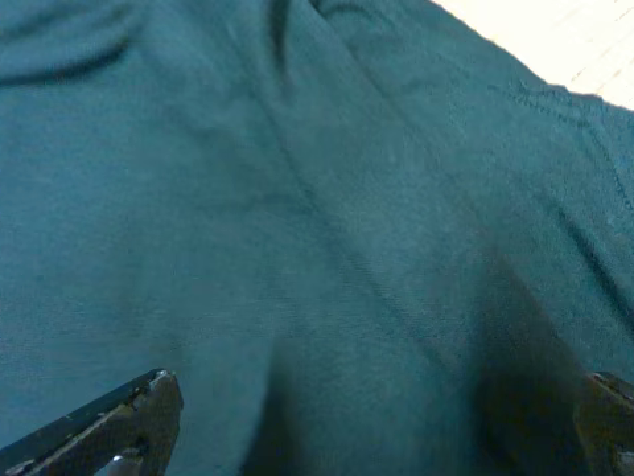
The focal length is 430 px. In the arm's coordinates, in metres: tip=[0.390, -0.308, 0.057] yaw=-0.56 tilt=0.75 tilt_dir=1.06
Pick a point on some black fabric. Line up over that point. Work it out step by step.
Black fabric: pixel (297, 209)
Where the gripper would land: (384, 388)
Gap right in the picture ≈ -0.034 m
Gap up in the picture ≈ 0.065 m
Picture right, in the arm's axes = (cos(yaw), sin(yaw)) = (cos(-0.56), sin(-0.56)) = (0.847, -0.531)
Picture up, in the arm's axes = (-sin(yaw), cos(yaw)) = (0.531, 0.847)
Move = gap right × picture right + gap up × picture up = -0.034 × (0.847, -0.531) + 0.065 × (0.531, 0.847) = (0.006, 0.073) m
Target = tip + move = (0.390, -0.308) + (0.006, 0.073) = (0.396, -0.235) m
Length of the move = √(0.006² + 0.073²) = 0.073 m
Lined up before moving (within 0.02 m)? 0.073 ≥ 0.02, so no
